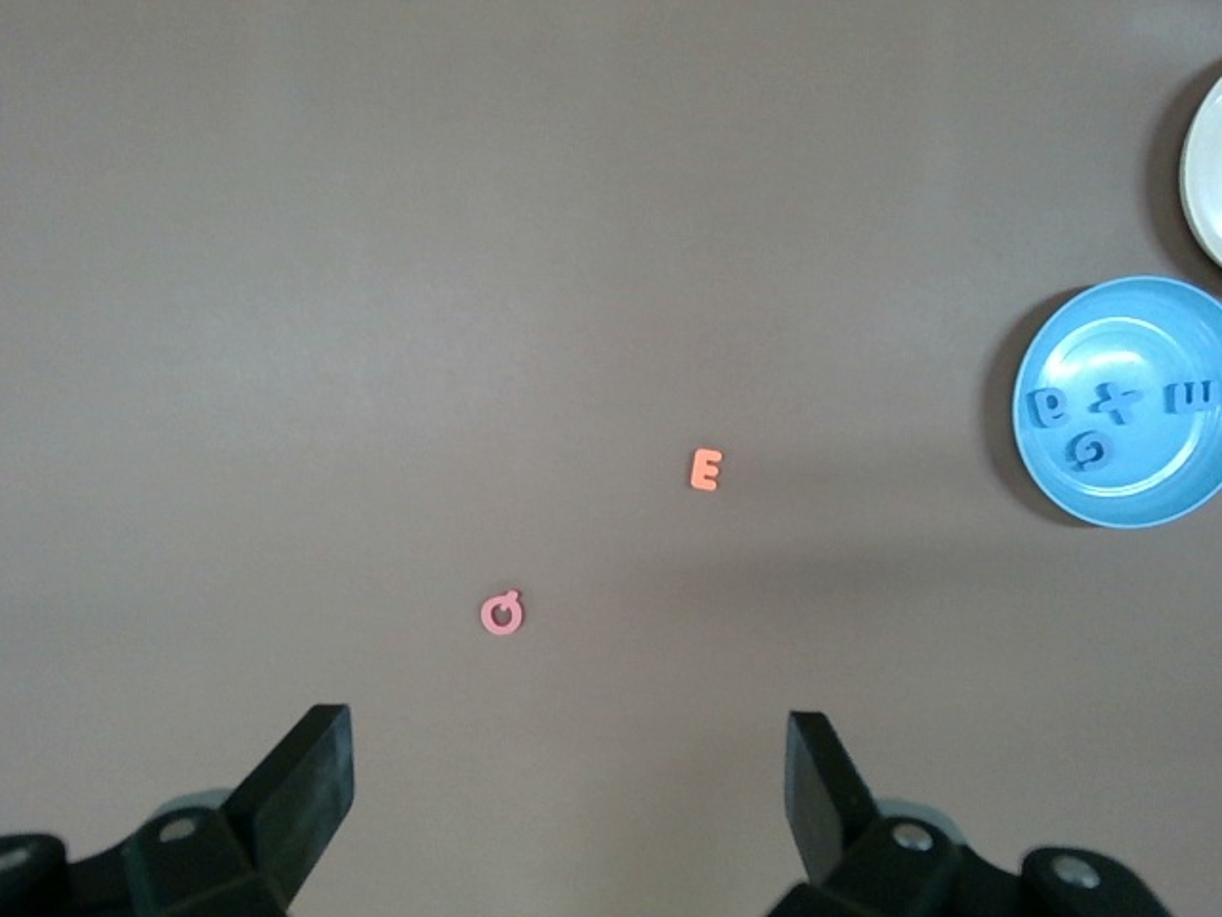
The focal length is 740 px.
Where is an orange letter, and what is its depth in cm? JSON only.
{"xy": [707, 459], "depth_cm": 59.2}
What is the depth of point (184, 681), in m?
0.60
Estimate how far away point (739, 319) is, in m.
0.59
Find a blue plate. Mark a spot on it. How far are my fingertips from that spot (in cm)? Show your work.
Where the fingertips would meet: pixel (570, 746), depth: about 16.4 cm
Blue plate: pixel (1117, 390), depth: about 59.7 cm
Forward = object depth - fingertip depth = 59.7 - 16.4 = 43.3 cm
Right of the fingertips: about 41.8 cm
Down from the fingertips: about -12.4 cm
Total distance = sqrt(forward^2 + right^2 + down^2) = sqrt(43.3^2 + 41.8^2 + (-12.4)^2) = 61.4 cm
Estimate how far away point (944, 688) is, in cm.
62.2
